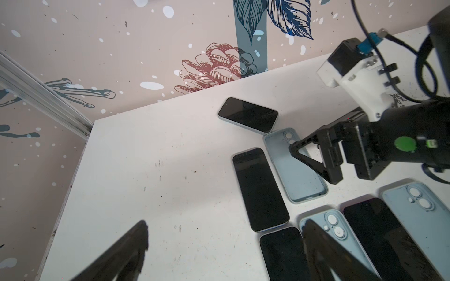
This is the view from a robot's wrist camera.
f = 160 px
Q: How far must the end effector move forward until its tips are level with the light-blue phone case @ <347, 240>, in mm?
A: 92 millimetres
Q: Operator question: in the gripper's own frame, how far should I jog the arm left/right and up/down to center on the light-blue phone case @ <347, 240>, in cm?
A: right by 20 centimetres, down by 16 centimetres
